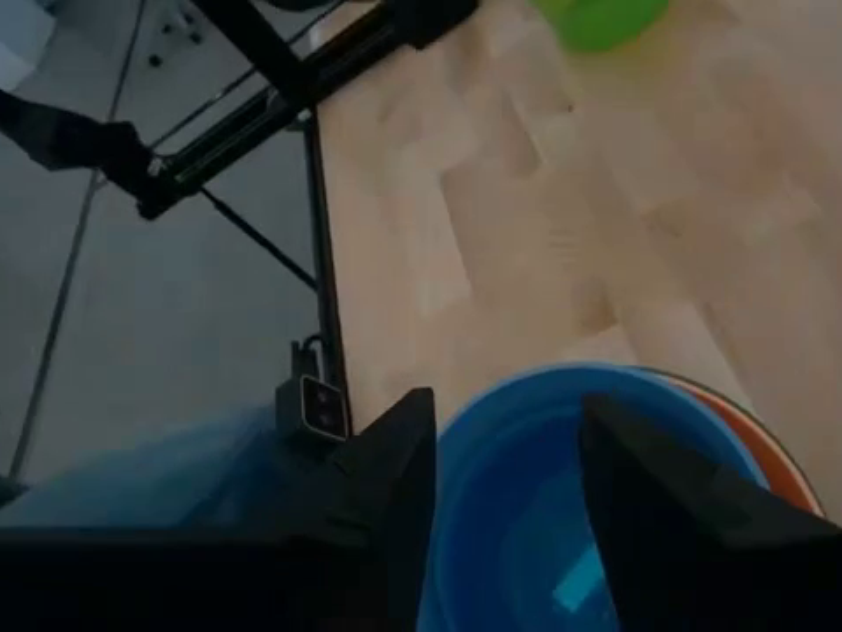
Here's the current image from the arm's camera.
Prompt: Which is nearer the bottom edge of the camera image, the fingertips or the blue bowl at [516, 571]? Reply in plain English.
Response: The blue bowl at [516, 571] is nearer the bottom of the camera image than the fingertips.

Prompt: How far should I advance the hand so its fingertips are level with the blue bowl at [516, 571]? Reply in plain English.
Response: 0.103 m in the pointing direction.

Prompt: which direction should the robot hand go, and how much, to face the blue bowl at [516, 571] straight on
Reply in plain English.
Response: Jog 0.021 m right and 0.140 m down.

